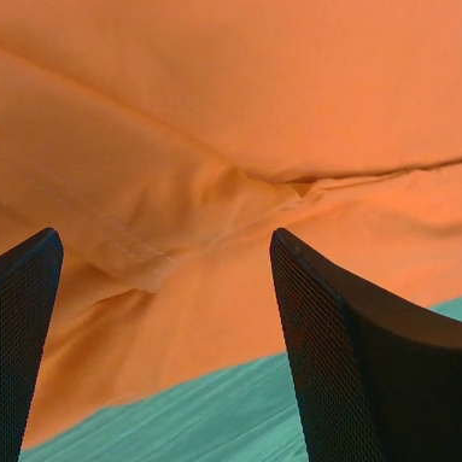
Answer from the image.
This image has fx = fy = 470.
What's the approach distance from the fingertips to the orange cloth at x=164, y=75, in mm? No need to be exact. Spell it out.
Sixty-two millimetres
